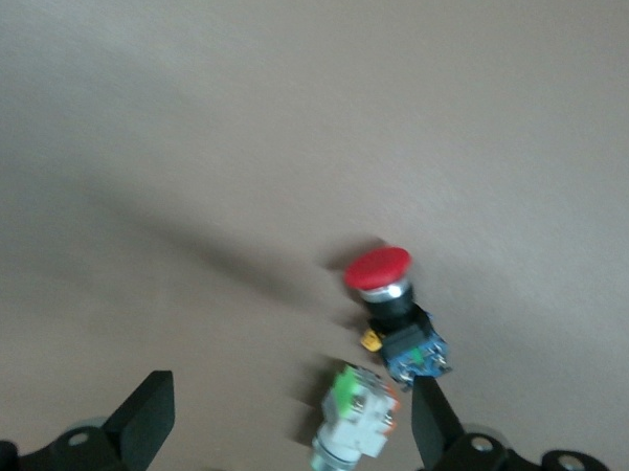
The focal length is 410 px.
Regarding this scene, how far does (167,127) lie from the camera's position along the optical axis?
0.22m

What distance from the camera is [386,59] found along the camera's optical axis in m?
0.22

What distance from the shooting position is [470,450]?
10.0 centimetres

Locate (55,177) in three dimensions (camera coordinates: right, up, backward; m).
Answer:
(-0.138, 0.031, -0.218)

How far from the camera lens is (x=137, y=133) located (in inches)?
8.60

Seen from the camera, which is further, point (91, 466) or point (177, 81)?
point (177, 81)

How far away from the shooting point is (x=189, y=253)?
0.23 meters

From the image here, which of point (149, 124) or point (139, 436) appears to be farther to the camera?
point (149, 124)

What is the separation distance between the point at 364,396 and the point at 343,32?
0.653 ft

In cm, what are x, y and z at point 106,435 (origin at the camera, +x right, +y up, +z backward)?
(-5.7, -5.5, -11.0)

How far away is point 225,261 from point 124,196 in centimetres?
6.5

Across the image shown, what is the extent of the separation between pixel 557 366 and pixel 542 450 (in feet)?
0.21

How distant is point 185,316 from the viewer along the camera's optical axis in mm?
239

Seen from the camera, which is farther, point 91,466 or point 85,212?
point 85,212

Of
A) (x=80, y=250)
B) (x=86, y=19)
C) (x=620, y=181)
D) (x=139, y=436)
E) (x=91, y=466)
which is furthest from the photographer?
(x=620, y=181)

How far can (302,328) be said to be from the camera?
9.73 inches

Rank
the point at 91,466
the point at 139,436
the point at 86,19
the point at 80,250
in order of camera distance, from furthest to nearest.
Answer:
the point at 80,250 > the point at 86,19 > the point at 139,436 > the point at 91,466

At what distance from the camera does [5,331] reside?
0.754 ft

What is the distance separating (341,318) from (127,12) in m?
0.20

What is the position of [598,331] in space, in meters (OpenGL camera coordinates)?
(0.192, -0.065, -0.268)

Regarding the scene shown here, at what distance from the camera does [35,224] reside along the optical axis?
221mm

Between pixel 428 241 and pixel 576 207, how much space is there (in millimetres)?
97

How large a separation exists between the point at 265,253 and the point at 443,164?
0.381ft
